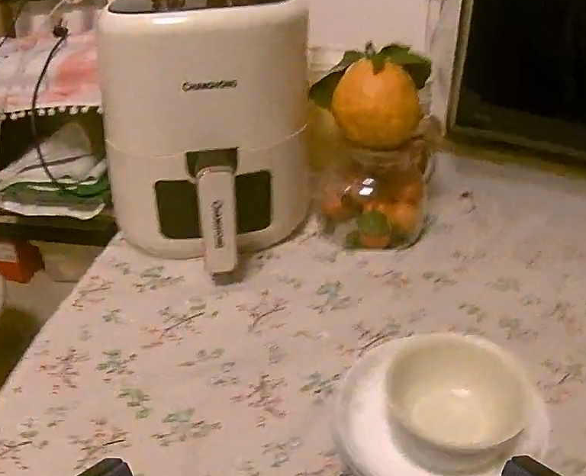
Input: please estimate depth for the spot at (466, 122)
Give it in inches. No need to be exact.
Output: 26 inches
Input: i need the depth for the spot at (279, 146)
Give it in inches. No need to be exact.
Output: 22 inches
Input: How far into the scene is the spot at (326, 307), counting from the camera, in inches? No need to be exact.
Output: 21 inches
Input: Which is farther from the spot the photo was taken from, the spot at (251, 133) or the spot at (46, 194)?
Output: The spot at (46, 194)
Input: 53 inches: is the spot at (196, 191) farther than that from the camera?
Output: No
Input: distance camera the spot at (531, 326)
Give it in inches. No need to be exact.
Output: 21 inches
